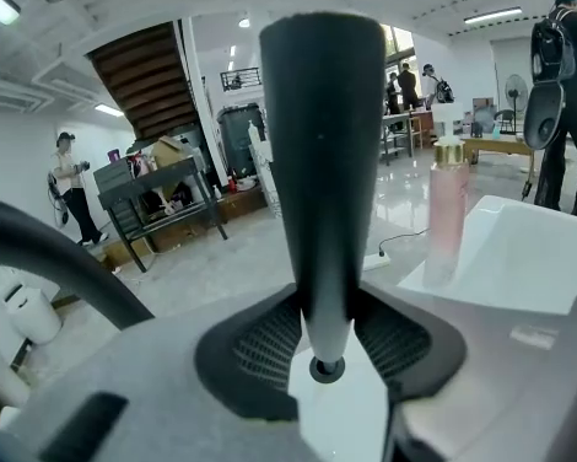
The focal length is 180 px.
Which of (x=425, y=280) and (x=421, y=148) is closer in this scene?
(x=425, y=280)

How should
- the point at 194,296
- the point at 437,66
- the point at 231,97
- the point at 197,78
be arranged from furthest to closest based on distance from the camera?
the point at 231,97
the point at 437,66
the point at 197,78
the point at 194,296

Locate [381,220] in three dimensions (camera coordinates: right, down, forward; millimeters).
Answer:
(775, -70, 1438)

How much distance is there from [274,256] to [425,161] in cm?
270.7

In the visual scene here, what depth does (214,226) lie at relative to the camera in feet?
7.50

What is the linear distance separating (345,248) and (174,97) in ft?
13.18

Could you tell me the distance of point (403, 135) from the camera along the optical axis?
261.1cm

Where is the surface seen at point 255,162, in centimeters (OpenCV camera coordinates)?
(-37.8, -74.7, 197.9)

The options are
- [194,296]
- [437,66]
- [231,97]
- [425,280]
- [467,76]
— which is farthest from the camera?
[231,97]

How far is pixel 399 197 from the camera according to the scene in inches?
64.66

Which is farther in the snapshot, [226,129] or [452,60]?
[452,60]

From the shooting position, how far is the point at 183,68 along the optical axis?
2.12 m

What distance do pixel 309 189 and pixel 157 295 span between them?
5.919 feet

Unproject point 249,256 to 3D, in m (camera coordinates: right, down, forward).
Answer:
(-0.317, 0.209, 1.555)

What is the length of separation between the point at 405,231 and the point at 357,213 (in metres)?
1.43

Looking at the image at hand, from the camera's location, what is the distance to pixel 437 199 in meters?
0.18

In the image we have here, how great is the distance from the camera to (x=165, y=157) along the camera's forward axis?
1.81m

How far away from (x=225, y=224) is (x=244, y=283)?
1.16 metres

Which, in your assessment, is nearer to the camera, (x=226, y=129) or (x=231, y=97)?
(x=226, y=129)

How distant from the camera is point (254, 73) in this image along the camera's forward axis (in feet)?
19.24

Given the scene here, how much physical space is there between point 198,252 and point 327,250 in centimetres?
200.2

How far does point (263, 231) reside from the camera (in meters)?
1.85

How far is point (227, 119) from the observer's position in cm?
201.0
